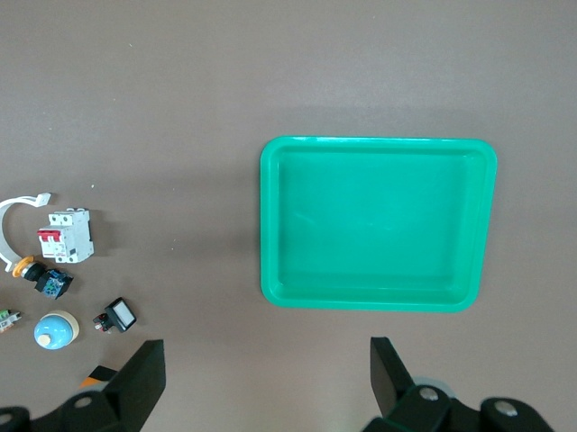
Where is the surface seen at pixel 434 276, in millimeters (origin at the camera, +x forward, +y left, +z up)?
(554, -228, -95)

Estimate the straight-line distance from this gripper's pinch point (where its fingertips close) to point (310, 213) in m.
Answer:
0.39

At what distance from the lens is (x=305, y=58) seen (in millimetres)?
490

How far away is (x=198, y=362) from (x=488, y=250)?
1.697ft

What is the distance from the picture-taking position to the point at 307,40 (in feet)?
1.59

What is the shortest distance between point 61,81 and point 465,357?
2.546 feet

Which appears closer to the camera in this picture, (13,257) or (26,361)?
(13,257)

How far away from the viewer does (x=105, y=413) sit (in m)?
0.10

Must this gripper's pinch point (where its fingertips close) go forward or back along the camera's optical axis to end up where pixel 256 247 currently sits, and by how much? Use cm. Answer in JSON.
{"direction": "forward", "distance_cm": 39.4}

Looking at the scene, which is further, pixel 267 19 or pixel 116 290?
pixel 116 290

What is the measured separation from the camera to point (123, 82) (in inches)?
20.06

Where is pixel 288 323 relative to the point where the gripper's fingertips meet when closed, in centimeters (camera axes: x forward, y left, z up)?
(42.2, -0.6, -11.9)

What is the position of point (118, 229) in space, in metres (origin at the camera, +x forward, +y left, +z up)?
(0.563, 0.279, -0.019)

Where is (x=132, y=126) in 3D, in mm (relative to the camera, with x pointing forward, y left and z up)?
(524, 239, 138)

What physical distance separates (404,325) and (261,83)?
444mm

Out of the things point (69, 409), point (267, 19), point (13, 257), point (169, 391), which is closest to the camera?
point (69, 409)

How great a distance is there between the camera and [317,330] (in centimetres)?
58.6

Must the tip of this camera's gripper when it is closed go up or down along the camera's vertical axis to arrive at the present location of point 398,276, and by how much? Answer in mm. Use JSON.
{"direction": "down", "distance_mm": 35}

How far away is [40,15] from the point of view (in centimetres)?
49.4

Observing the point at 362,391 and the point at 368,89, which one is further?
the point at 362,391

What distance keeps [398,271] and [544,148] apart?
277mm

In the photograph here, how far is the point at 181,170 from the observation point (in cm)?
53.6

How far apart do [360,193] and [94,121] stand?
0.42 metres

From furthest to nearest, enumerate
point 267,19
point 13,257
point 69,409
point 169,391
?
point 169,391
point 13,257
point 267,19
point 69,409

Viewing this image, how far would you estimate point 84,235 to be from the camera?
54.6cm

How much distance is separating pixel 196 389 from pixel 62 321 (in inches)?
10.14

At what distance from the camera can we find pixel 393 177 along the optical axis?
0.52 metres
